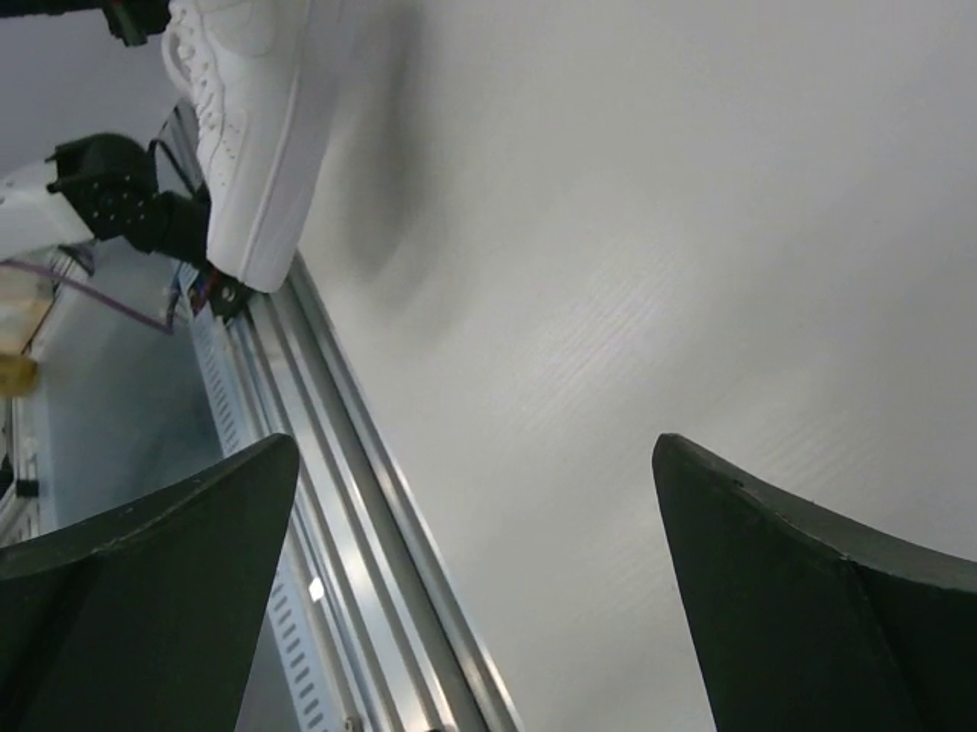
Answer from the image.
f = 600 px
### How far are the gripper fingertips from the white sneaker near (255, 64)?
roughly 12.7 inches

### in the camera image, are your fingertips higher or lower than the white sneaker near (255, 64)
lower

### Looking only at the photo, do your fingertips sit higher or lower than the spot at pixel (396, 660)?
higher

